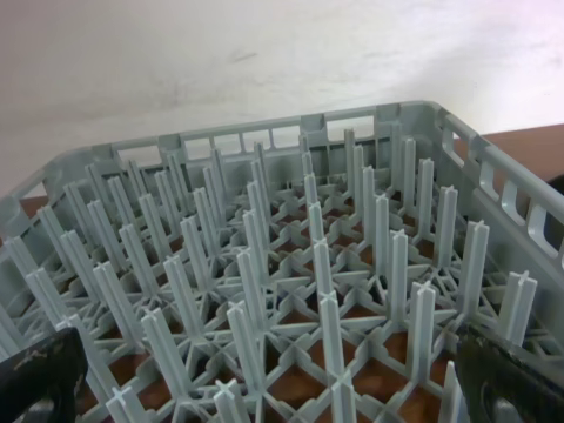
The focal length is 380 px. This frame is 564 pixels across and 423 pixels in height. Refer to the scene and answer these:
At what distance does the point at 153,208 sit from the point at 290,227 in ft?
0.502

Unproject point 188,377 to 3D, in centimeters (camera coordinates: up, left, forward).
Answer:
(-11.6, 6.6, 26.4)

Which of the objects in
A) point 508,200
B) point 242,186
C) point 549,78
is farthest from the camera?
point 549,78

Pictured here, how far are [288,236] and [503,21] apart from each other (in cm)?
43.9

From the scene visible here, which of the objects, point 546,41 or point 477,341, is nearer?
point 477,341

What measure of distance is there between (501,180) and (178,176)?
0.379 metres

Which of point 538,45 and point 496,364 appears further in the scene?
point 538,45

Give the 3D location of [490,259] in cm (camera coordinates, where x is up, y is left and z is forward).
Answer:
(-4.2, -18.4, 33.9)

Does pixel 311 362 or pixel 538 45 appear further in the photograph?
pixel 538 45

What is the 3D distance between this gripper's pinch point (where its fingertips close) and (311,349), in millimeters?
210

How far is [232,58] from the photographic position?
55.0cm

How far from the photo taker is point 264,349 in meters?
0.293

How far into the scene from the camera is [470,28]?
539mm

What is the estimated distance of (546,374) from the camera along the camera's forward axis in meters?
0.068

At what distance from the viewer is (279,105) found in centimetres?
58.5

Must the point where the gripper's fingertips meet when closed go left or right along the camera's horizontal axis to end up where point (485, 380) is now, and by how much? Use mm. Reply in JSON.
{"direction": "right", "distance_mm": 48}

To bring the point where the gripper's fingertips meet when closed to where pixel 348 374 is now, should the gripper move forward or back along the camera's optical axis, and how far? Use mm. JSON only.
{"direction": "forward", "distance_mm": 153}

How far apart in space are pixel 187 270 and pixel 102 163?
24.0 centimetres

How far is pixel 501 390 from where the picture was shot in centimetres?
7.9

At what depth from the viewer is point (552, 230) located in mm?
287

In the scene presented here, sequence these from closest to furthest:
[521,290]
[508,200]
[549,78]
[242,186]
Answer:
[521,290] → [508,200] → [242,186] → [549,78]

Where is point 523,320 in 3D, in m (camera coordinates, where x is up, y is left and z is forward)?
(-0.063, -0.141, 0.224)

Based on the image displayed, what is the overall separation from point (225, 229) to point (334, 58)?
0.304 metres

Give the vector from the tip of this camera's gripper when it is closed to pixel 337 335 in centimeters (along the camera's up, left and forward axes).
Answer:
(-4.2, -3.7, 13.9)

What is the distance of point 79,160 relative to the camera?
19.62 inches

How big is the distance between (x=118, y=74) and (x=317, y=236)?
1.304 feet

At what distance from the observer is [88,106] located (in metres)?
0.575
